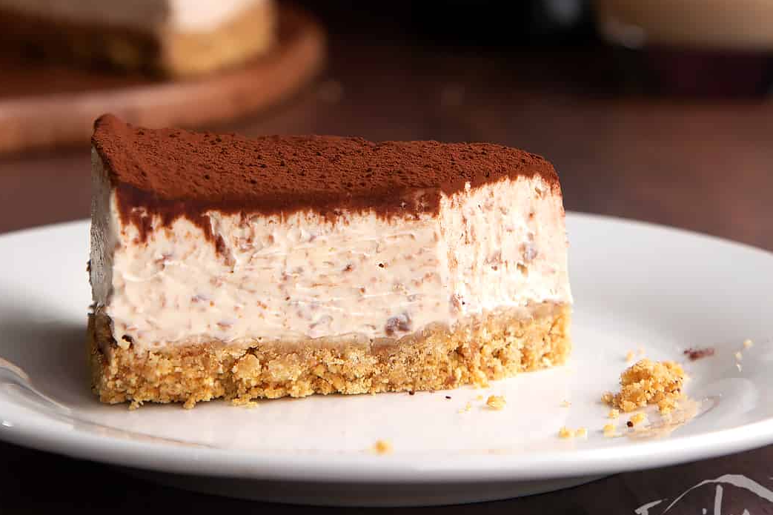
* **width of the slice of cheesecake at (317,263) (m):** 0.051
* **range to the creamy cheesecake filling at (328,267) (m):** 0.534
* **the slice of cheesecake at (317,263) to the biscuit crumb base at (328,362) dist (m):** 0.020
